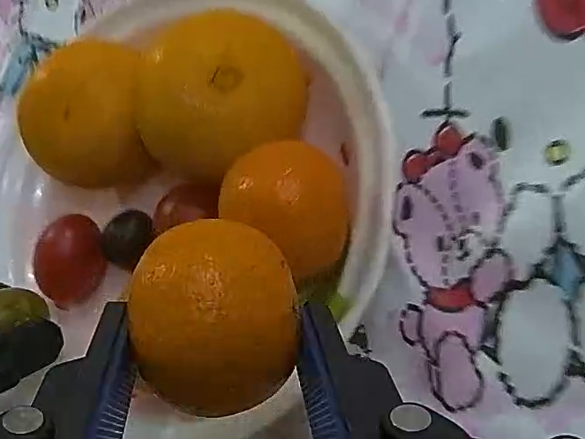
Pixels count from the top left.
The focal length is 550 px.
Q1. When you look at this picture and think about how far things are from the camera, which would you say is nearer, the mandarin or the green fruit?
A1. The mandarin is closest.

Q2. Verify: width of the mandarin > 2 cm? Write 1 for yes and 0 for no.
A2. 1

